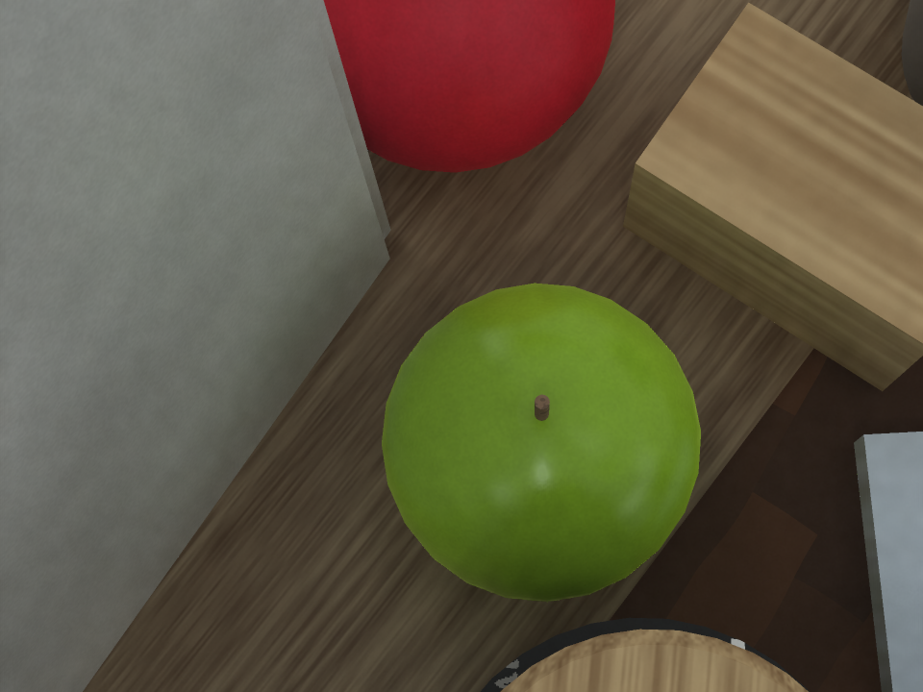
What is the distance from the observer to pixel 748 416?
311 millimetres

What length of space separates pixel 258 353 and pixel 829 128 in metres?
0.12

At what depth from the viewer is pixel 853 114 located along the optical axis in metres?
0.28

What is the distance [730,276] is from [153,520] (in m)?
0.12

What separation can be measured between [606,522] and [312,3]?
102 mm

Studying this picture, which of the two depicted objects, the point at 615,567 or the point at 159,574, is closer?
the point at 615,567

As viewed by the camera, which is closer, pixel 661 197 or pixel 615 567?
pixel 615 567

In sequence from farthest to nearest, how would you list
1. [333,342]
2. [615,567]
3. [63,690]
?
[333,342] → [63,690] → [615,567]

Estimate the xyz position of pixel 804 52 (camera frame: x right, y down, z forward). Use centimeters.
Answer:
(6.6, -5.7, 28.8)

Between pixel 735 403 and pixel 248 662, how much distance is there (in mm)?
114

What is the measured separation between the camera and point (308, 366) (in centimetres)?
31.4

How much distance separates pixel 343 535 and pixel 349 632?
0.02 metres

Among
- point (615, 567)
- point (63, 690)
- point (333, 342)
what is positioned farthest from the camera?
point (333, 342)

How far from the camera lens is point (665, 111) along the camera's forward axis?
0.33 m

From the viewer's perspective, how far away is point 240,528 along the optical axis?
0.31 meters

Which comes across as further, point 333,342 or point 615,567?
point 333,342

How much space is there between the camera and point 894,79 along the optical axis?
0.33 metres

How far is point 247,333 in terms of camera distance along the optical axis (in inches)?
10.42

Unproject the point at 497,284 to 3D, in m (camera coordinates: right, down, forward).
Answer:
(0.008, -0.013, 0.320)

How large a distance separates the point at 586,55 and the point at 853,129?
53 millimetres

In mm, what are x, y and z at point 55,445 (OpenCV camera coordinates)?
(-59, 14, 215)

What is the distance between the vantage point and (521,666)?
0.681ft

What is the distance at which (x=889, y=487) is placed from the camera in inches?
11.74
